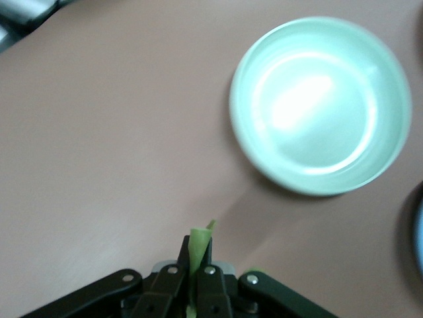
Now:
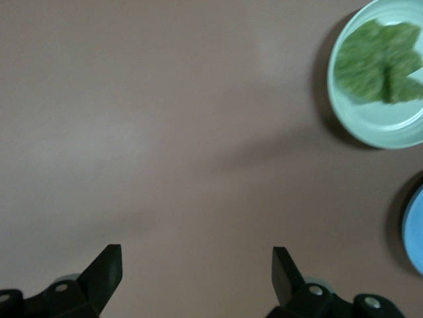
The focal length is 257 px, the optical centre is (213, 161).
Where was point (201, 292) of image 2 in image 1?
out of view
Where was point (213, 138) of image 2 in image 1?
[151, 242]
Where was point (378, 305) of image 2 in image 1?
on the gripper
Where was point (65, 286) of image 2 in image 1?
on the gripper
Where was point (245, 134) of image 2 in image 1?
[189, 224]
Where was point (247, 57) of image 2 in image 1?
[159, 134]
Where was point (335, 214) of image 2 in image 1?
[345, 283]
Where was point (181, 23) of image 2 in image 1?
[70, 123]
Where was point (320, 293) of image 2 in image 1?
on the gripper
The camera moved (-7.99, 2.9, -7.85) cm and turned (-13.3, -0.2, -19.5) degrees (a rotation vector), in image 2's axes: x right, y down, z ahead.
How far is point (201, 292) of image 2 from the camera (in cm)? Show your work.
In image 1: out of view, so can't triangulate
Depth by eye ≈ 40.2 cm
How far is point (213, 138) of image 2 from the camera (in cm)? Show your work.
In image 1: (151, 242)
Lens distortion: small
With the camera's turn undone = (151, 242) rotated by (13.3, 0.2, 19.5) degrees = (141, 157)
Parallax in x = 141 - 213 = -72 px
Pixels from centre = 141 - 213 = -72 px
Depth = (focal length × move right - pixels from centre × move ahead) / parallax = (257 × (-7.99) - (-72) × (-7.85)) / (-72) = (-2053.43 - 565.2) / (-72) = -2618.63 / (-72) = 36.4 cm
